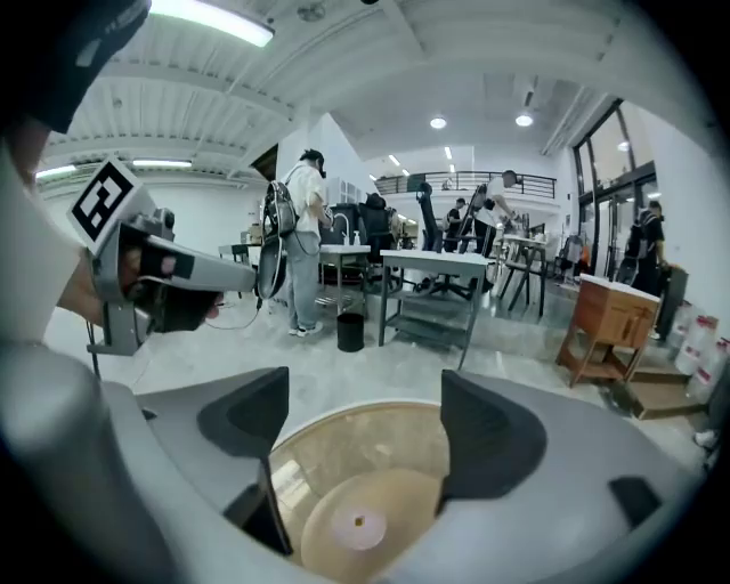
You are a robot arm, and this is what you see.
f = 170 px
Question: Let me know how far beyond the spot at pixel [415, 387] the spot at pixel [299, 165] sits along the viewing direction. A rough figure will do.
Answer: 0.2 meters

Question: Please tell me whether the spot at pixel [370, 380] or the spot at pixel [406, 137] is farther from the camera.
Answer: The spot at pixel [406, 137]

Question: what is distance of the spot at pixel [266, 258] to the camera
A rough figure will do.
Answer: 1.2 meters

